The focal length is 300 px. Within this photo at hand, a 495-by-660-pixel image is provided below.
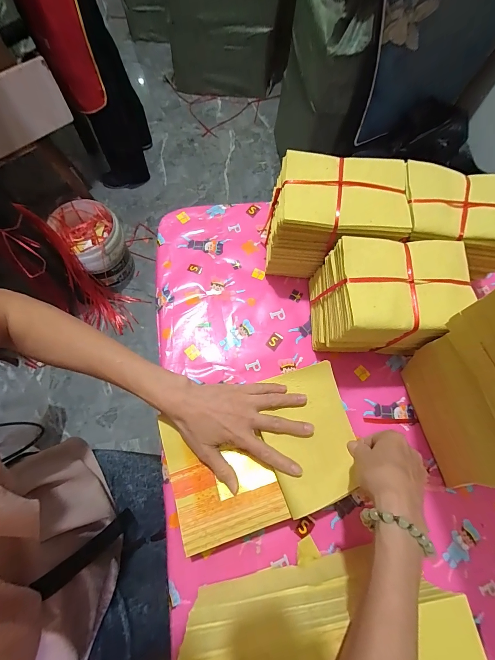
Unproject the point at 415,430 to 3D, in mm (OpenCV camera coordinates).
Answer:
(244, 146, 429)

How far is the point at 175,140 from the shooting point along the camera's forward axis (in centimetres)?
155.9

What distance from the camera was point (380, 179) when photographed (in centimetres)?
39.2

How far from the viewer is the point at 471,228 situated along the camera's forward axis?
386 millimetres

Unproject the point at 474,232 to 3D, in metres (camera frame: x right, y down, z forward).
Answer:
(0.294, -0.127, 0.385)

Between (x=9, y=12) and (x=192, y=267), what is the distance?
1.39 m

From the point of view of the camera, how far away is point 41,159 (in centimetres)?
113.3

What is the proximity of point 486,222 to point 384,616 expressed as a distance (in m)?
0.44

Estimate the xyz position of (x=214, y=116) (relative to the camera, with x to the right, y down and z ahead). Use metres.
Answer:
(-0.182, -1.187, 1.644)

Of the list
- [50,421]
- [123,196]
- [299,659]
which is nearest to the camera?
[299,659]

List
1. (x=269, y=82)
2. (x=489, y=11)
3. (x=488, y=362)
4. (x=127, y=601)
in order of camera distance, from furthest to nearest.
(x=269, y=82) > (x=489, y=11) > (x=127, y=601) > (x=488, y=362)

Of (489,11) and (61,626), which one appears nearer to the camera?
(61,626)

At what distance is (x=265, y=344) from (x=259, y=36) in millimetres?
1615

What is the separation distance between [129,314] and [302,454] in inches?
42.33

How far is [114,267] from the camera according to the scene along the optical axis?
1.18m

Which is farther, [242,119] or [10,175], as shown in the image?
[242,119]

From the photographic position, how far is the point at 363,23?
79.8 centimetres

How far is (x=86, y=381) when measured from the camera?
1146 mm

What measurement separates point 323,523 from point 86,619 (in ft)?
1.07

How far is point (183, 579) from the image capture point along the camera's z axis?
35.4cm

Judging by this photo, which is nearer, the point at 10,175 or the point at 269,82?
the point at 10,175

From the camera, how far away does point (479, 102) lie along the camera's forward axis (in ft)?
2.94

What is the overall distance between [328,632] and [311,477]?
137 millimetres
